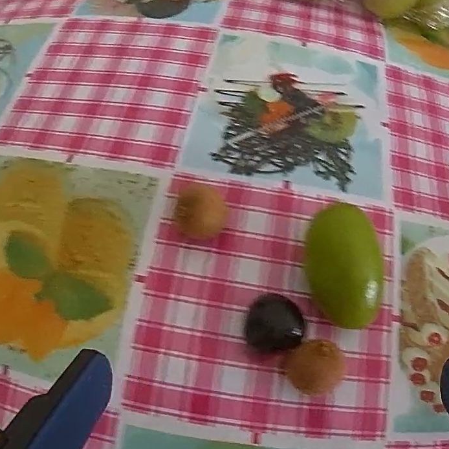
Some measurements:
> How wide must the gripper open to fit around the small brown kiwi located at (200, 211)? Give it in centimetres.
2.6 cm
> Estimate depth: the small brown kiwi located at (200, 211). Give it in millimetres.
Roughly 172 mm from the viewpoint.
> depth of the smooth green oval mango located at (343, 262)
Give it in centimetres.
The camera is 16.4 cm from the smooth green oval mango located at (343, 262).
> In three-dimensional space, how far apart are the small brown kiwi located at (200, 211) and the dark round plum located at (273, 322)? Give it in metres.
0.057 m
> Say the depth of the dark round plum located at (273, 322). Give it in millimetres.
Its depth is about 160 mm.
